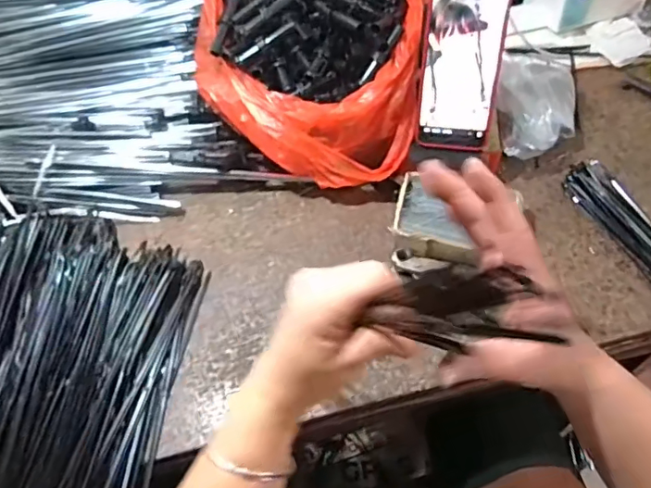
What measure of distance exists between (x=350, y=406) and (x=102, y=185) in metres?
0.369

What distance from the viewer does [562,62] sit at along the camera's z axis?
2.311 feet

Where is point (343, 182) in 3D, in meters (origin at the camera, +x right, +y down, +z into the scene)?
(0.022, -0.068, 0.581)

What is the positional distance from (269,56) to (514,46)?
377mm

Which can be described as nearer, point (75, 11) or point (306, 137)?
point (306, 137)

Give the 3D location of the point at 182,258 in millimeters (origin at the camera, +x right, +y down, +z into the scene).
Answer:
(-151, 16, 575)

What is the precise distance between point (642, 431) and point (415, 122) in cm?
37.6

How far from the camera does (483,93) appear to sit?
20.84 inches

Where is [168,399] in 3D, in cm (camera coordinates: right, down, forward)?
(-14.4, 14.5, 49.5)

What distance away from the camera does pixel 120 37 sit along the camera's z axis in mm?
677

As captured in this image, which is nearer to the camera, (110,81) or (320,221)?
(320,221)

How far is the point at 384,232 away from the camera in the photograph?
1.900 ft

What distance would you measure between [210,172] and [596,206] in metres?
0.444

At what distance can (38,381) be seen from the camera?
48.1 cm

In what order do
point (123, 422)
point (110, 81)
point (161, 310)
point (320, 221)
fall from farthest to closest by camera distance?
point (110, 81) → point (320, 221) → point (161, 310) → point (123, 422)

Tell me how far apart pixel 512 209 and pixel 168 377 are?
37.3cm

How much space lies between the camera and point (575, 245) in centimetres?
55.2

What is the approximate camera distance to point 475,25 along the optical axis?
0.501m

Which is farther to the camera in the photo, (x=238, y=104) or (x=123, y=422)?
(x=238, y=104)

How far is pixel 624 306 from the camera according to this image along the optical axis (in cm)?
51.1

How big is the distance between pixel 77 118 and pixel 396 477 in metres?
0.971

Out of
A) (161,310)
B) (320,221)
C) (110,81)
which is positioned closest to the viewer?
(161,310)

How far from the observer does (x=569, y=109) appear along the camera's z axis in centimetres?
62.3
